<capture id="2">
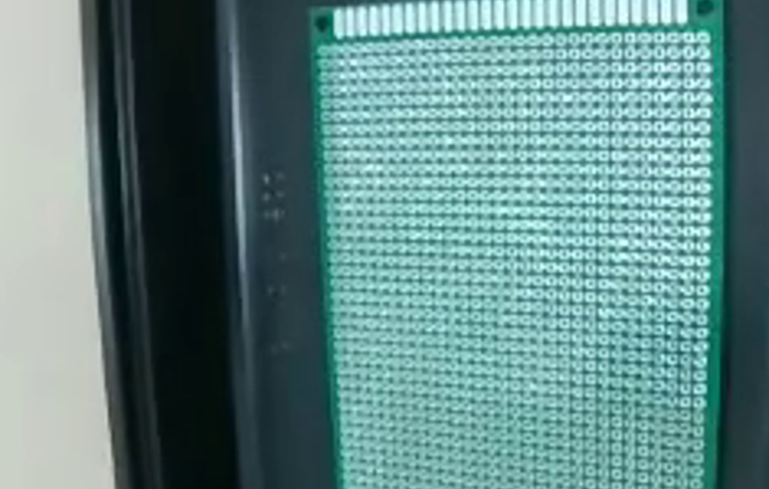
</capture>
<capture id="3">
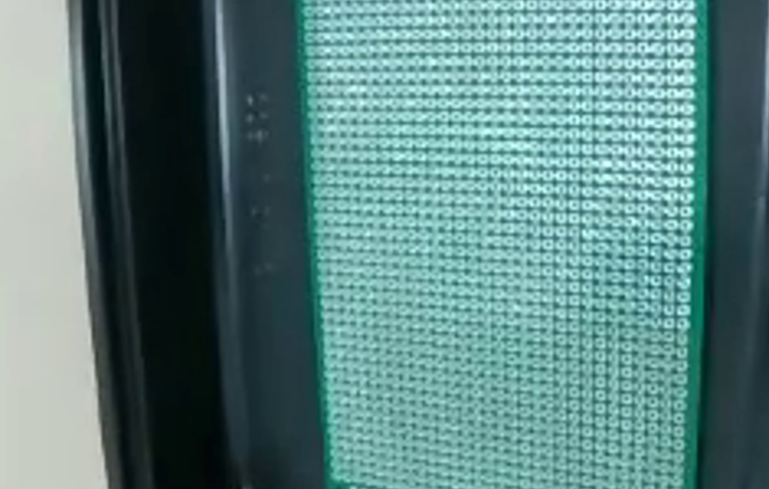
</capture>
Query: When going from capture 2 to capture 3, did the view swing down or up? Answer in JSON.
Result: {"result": "down"}
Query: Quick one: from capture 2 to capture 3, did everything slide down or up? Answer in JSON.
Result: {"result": "up"}
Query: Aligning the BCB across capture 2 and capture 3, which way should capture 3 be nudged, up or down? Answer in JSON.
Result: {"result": "down"}
